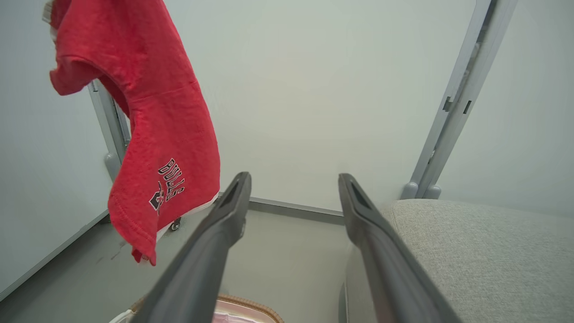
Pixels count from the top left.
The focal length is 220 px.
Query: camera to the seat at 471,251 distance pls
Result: roughly 29.6 cm
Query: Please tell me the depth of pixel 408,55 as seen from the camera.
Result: roughly 53.9 cm
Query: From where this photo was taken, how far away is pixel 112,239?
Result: roughly 68.7 cm
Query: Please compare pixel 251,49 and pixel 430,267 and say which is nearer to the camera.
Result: pixel 430,267
